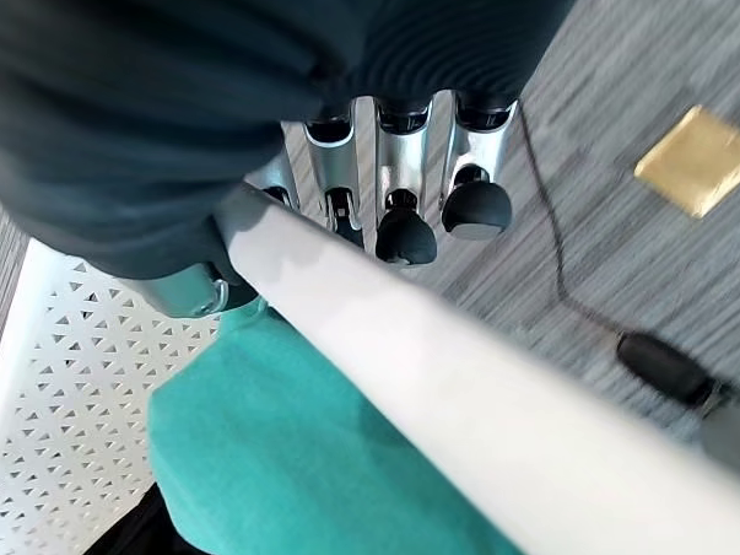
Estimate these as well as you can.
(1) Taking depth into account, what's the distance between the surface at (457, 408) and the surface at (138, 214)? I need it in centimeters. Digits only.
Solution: 6.4
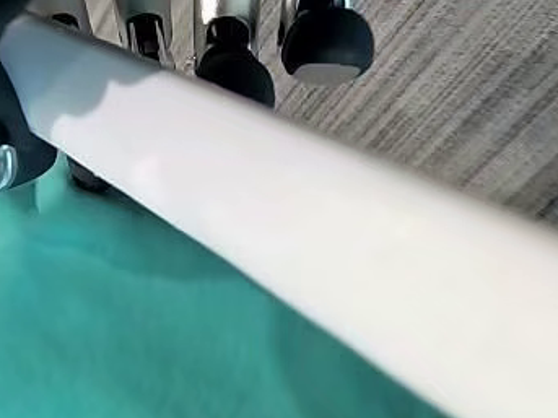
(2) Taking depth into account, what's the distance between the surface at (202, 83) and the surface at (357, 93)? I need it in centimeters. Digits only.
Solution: 64.6
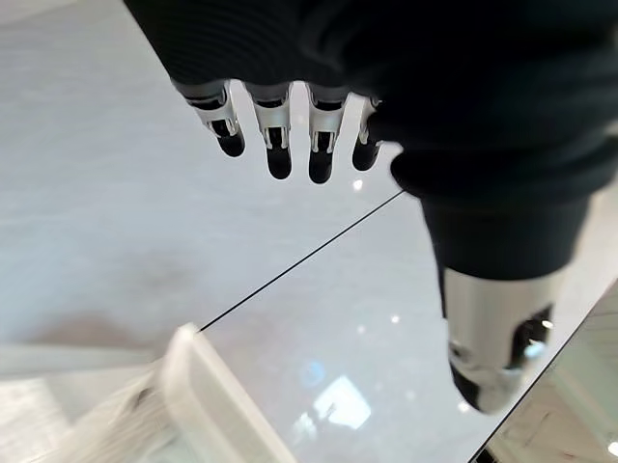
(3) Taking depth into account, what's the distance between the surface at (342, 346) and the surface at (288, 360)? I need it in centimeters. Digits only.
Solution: 13.5
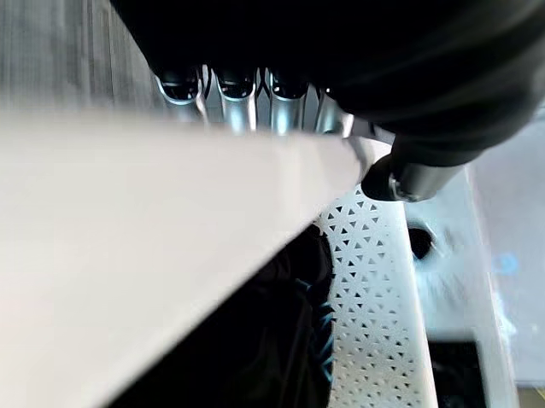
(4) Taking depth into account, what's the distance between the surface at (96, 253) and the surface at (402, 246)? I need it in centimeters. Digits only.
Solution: 19.7
